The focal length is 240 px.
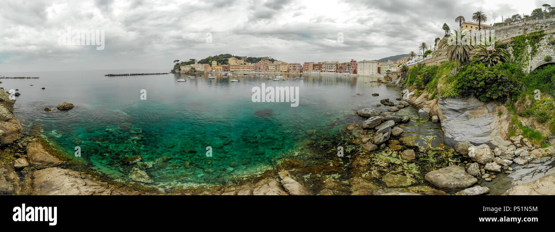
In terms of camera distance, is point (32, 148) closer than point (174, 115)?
Yes

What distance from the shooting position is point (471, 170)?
16780 millimetres

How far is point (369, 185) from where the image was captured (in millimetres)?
15813

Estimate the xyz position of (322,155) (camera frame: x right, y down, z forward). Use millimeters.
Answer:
(4061, 3547, 21581)

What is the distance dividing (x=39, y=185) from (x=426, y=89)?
53519 millimetres

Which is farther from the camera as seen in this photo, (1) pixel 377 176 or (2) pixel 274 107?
(2) pixel 274 107

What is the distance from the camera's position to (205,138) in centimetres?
2679

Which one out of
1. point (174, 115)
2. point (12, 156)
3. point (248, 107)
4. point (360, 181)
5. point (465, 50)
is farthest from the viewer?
point (248, 107)

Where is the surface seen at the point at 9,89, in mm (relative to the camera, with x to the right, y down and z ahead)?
(-84977, -8414, 74619)

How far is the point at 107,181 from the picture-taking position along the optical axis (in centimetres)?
1664

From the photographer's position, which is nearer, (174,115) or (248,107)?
(174,115)

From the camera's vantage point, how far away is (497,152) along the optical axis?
19.4m

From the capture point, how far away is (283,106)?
44.7m

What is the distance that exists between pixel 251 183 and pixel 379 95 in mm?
52154

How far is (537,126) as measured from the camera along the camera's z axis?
19.8 m

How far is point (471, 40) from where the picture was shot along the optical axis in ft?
111

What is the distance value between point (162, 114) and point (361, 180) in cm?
3428

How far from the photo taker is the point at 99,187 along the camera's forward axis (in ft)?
50.0

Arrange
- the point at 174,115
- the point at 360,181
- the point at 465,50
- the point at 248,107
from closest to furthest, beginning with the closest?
the point at 360,181, the point at 465,50, the point at 174,115, the point at 248,107

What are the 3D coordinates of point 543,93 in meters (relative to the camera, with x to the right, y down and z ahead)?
(24.11, -2.08, 21.74)

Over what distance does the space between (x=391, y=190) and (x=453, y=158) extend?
29.5 feet

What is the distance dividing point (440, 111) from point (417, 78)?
31.6m
